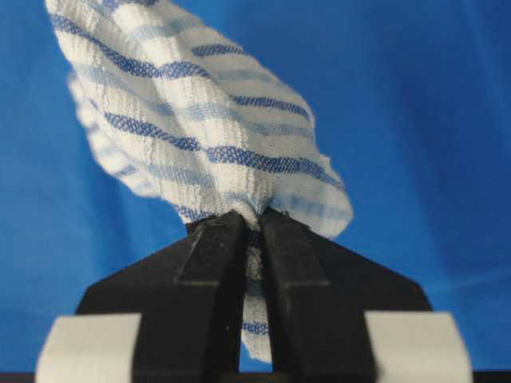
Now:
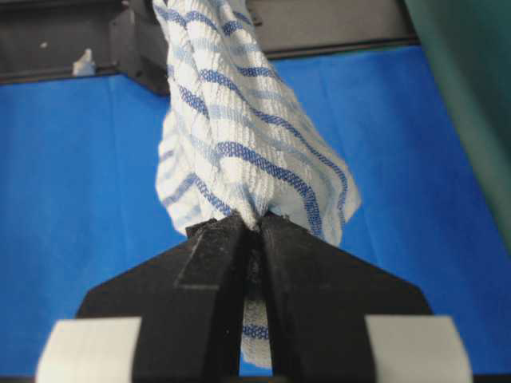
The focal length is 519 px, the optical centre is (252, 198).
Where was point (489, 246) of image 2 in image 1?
out of view
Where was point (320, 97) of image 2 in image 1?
out of view
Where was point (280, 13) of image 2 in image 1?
out of view
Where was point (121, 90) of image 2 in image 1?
out of view
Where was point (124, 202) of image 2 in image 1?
out of view
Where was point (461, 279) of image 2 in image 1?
out of view
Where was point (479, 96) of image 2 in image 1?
out of view
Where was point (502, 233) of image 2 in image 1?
out of view
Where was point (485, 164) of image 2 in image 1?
out of view
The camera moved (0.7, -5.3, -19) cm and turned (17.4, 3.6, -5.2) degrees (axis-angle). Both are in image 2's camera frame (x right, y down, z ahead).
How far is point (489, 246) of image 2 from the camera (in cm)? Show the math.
Match in image 1: out of view, so can't triangulate
Depth by eye ~ 56.0 cm
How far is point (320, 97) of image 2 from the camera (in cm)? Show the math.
Match in image 1: out of view, so can't triangulate
Depth by eye ~ 61.7 cm
